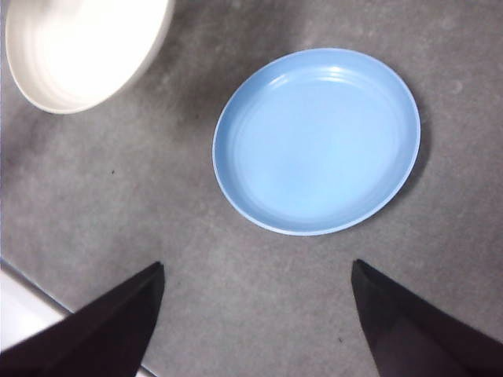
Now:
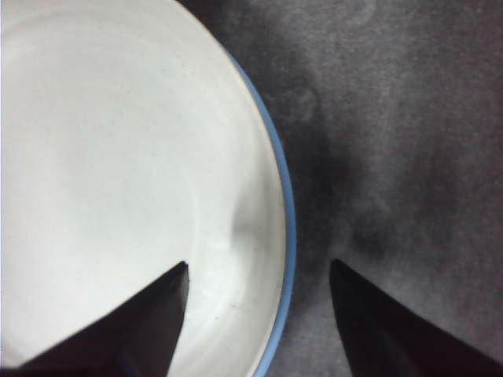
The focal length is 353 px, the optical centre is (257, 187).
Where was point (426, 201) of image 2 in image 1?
[468, 162]
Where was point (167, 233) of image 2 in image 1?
[343, 153]
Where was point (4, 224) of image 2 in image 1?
[256, 133]
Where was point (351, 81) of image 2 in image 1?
[446, 112]
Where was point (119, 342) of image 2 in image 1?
on the gripper
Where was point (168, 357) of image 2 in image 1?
on the gripper
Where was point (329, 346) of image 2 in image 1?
[411, 212]
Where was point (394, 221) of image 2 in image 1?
[453, 167]
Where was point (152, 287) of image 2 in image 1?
on the gripper
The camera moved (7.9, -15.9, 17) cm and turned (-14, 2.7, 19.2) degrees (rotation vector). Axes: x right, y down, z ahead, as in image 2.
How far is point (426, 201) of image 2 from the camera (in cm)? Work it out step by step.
In image 1: (468, 162)
Lens distortion: small
With the camera's turn undone = (468, 162) rotated by (14, -2.7, -19.2) degrees = (425, 5)
Shift in y = 5 - 201 = -196 px
Pixels from centre = 5 - 187 = -182 px
Depth = (focal length × move down - pixels from centre × move ahead) / shift = (353 × (-15.9) - (-182) × 17) / (-196) = (-5612.7 - (-3094)) / (-196) = -2518.7 / (-196) = 12.9 cm
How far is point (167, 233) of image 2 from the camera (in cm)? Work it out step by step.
In image 1: (343, 153)
Lens distortion: small
With the camera's turn undone = (343, 153) rotated by (14, -2.7, -19.2) degrees = (299, 39)
Shift in y = 39 - 233 = -194 px
Pixels from centre = 39 - 187 = -148 px
Depth = (focal length × move down - pixels from centre × move ahead) / shift = (353 × (-15.9) - (-148) × 17) / (-194) = (-5612.7 - (-2516)) / (-194) = -3096.7 / (-194) = 16.0 cm
